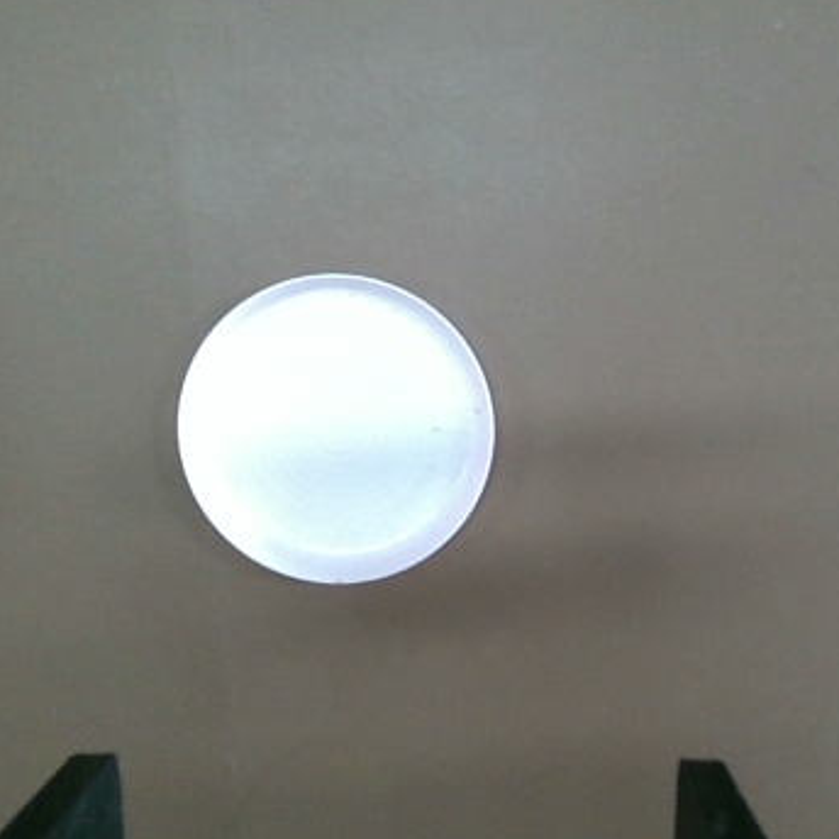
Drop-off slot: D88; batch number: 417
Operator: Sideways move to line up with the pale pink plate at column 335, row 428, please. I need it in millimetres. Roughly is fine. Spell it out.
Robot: Left sixty-eight millimetres.
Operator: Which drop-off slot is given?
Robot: Slot D88
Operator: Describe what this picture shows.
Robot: A bright white, shallow round dish sits on a plain brownish-grey surface, with the dark tips of a gripper showing at the bottom corners.
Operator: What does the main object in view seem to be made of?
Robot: It seems to be made of a smooth, hard material such as plastic or ceramic.
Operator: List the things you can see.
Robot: A round white plate-like dish, a plain brownish-grey surface, and two dark gripper fingertips at the bottom corners.
